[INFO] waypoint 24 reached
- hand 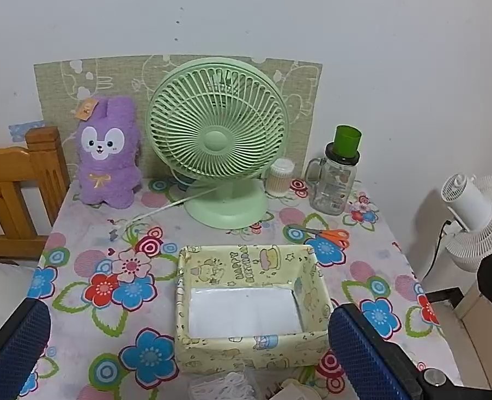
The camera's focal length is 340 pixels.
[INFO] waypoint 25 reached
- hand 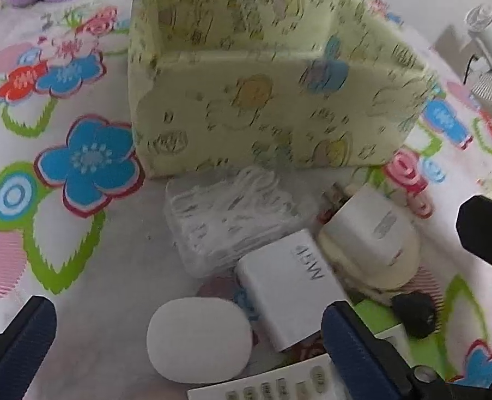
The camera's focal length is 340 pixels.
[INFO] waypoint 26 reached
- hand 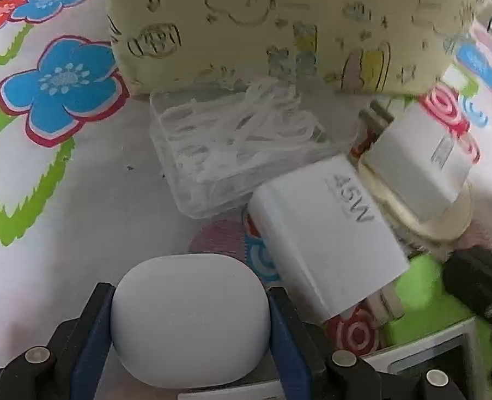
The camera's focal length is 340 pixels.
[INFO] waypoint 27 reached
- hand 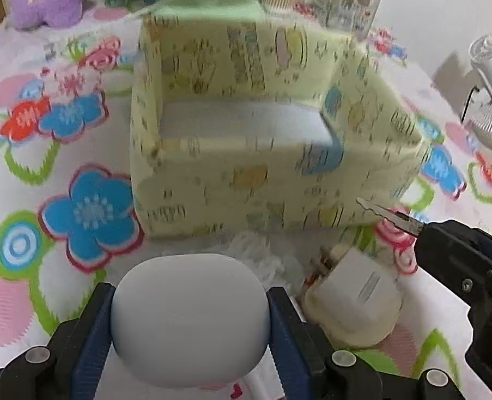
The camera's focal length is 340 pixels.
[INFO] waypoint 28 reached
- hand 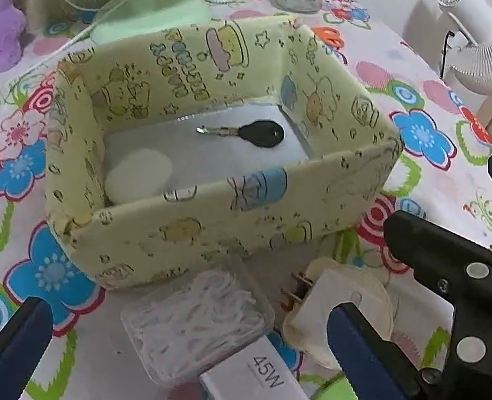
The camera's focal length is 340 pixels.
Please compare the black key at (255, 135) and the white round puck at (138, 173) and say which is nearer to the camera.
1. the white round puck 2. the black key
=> 1. the white round puck
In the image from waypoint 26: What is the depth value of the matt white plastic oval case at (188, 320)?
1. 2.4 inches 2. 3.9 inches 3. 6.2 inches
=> 2. 3.9 inches
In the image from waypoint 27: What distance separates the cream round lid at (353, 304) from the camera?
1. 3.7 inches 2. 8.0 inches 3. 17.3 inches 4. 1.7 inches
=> 2. 8.0 inches
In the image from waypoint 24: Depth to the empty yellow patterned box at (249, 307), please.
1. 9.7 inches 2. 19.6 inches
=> 2. 19.6 inches
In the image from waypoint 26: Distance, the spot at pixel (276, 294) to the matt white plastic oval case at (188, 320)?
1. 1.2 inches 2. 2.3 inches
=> 1. 1.2 inches
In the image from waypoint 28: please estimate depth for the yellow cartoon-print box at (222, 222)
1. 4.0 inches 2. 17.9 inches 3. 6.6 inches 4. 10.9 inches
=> 3. 6.6 inches
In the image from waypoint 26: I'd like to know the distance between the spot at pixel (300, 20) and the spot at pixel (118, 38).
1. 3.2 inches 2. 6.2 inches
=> 1. 3.2 inches
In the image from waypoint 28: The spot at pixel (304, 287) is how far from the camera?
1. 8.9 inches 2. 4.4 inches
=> 1. 8.9 inches
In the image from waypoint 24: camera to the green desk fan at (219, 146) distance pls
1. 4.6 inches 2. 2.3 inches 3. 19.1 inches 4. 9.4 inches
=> 3. 19.1 inches
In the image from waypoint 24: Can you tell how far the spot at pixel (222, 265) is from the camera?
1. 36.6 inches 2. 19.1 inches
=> 2. 19.1 inches
